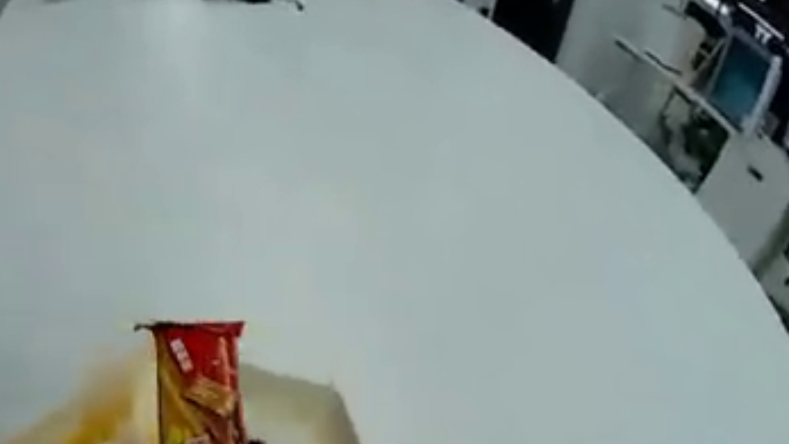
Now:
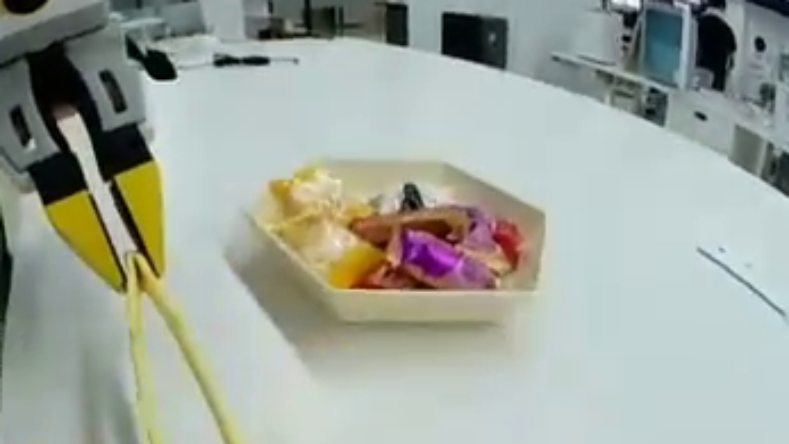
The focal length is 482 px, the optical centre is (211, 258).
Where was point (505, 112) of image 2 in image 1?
[527, 171]
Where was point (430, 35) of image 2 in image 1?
out of view
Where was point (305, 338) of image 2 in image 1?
out of view
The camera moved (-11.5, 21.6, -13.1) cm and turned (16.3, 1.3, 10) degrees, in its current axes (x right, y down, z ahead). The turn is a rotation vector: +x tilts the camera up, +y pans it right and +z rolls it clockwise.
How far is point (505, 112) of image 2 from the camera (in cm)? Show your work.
Same point in image 1: (527, 171)
Lens distortion: too large to triangulate
Depth by eye ~ 67.5 cm
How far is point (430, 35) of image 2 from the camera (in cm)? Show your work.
Same point in image 1: out of view, so can't triangulate
Depth by eye ~ 278.9 cm
